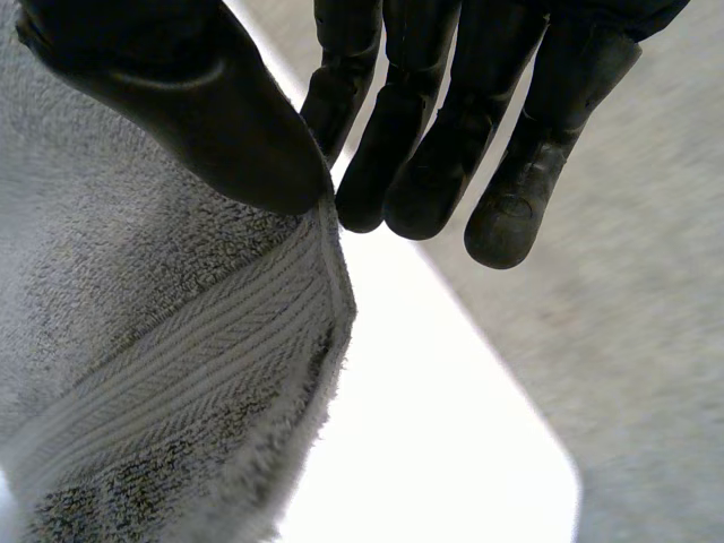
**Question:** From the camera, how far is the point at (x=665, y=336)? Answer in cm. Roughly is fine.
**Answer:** 60 cm

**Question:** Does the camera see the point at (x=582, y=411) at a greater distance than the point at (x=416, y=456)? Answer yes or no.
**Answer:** Yes

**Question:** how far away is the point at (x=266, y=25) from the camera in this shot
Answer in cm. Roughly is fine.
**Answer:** 84 cm

